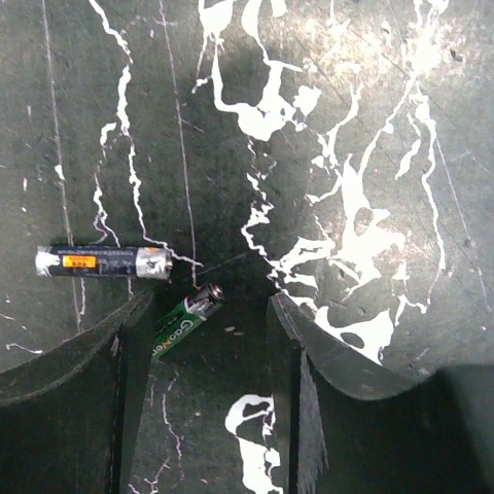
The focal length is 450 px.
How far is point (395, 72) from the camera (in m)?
0.126
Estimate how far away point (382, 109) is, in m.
0.130
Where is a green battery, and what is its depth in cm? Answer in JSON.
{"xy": [203, 304], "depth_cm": 14.6}
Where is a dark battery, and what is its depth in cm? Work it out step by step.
Position in the image: (96, 261)
Edge pixels: (35, 260), (172, 263)
Apparent size = √((172 - 35)² + (263 - 260)²) = 137 px
True size ≈ 4.3 cm
Depth = focal length · true size / apparent size = 450 · 4.3 / 137 = 14.1 cm
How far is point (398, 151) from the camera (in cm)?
13.4
